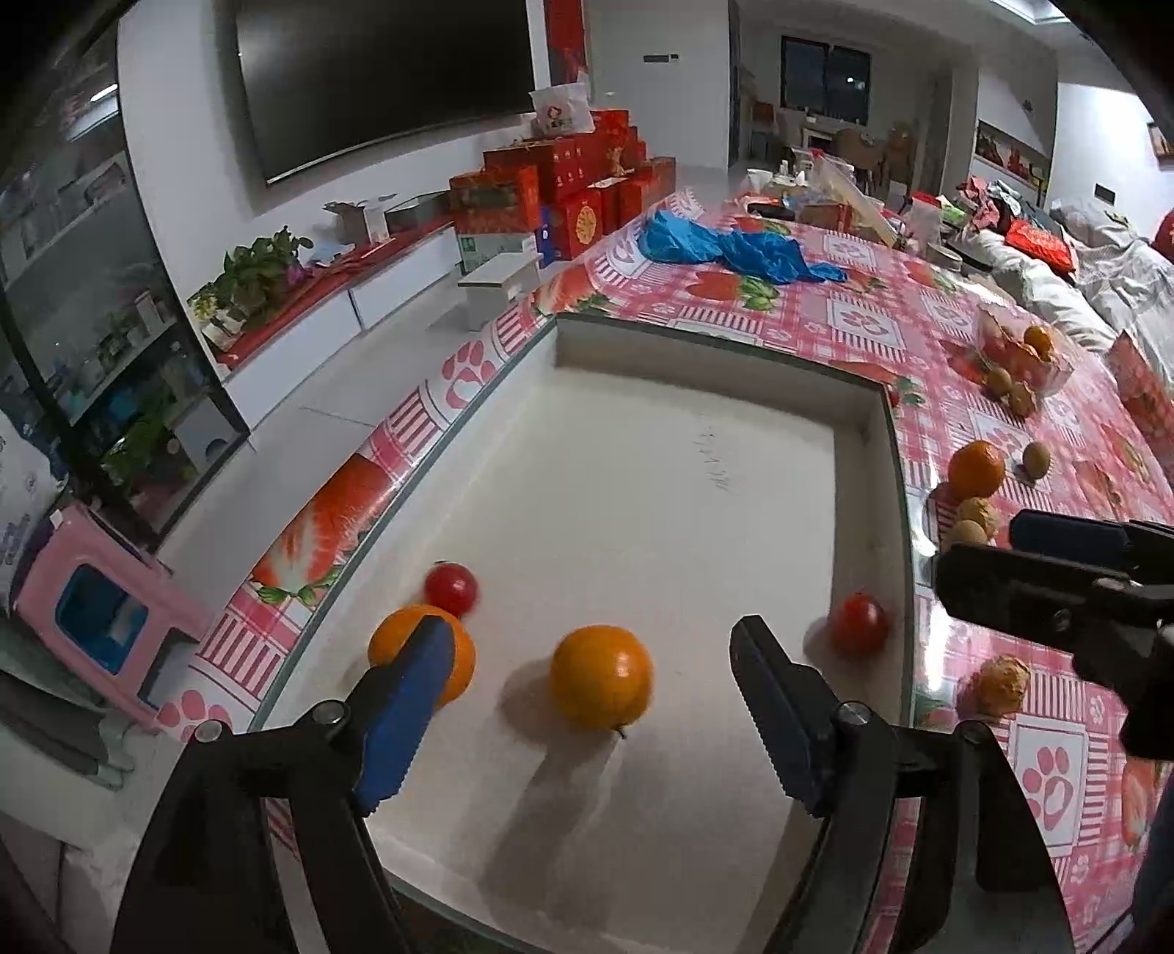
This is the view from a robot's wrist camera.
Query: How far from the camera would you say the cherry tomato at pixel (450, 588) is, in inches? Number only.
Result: 6.5
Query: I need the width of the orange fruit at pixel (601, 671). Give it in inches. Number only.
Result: 1.3
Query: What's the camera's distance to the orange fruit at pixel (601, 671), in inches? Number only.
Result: 5.1
